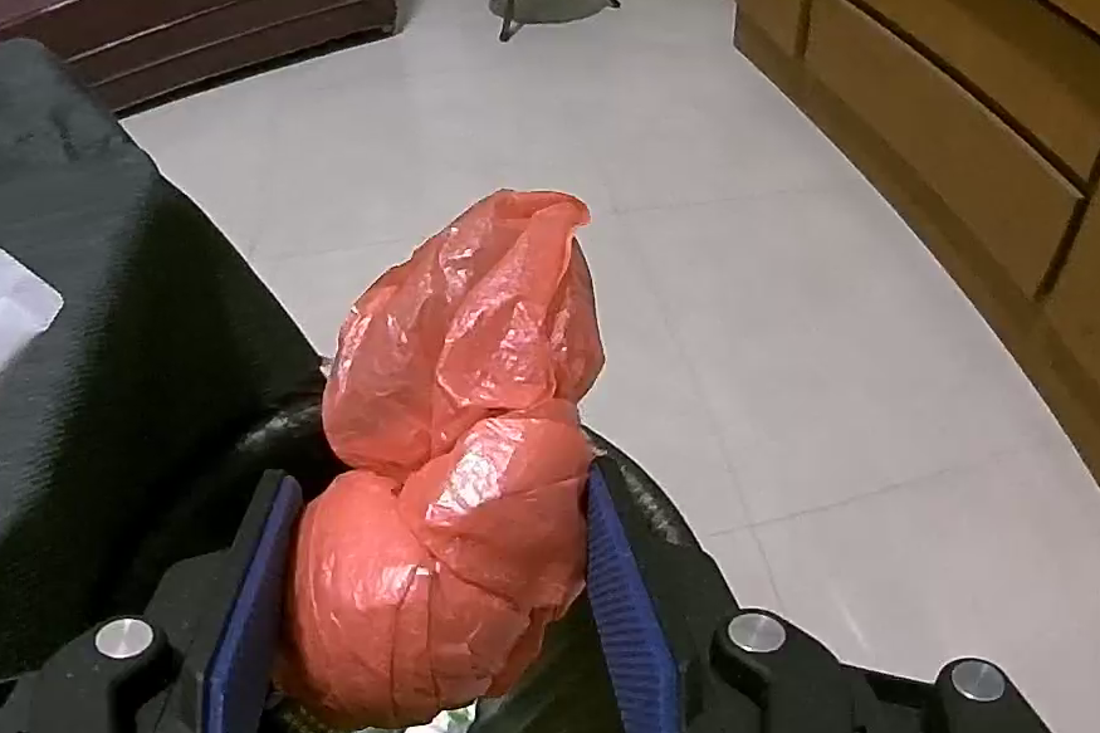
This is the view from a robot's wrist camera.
**Question:** Set the gripper width for the red plastic bag at (436,562): how wide is it?
A. 7.4cm
B. 4.0cm
C. 13.5cm
**Answer:** B

**Question:** What's the as-the-crow-flies distance from the white tube at (3,307) to the red plastic bag at (436,562)?
A. 12.1cm
B. 21.8cm
**Answer:** A

**Question:** For this image, determine the depth of the red plastic bag at (436,562).
A. 17.1cm
B. 29.1cm
C. 10.1cm
D. 5.9cm
**Answer:** C

**Question:** What's the camera depth reading for the white tube at (3,307)?
A. 25.4cm
B. 40.6cm
C. 15.8cm
D. 9.9cm
**Answer:** C

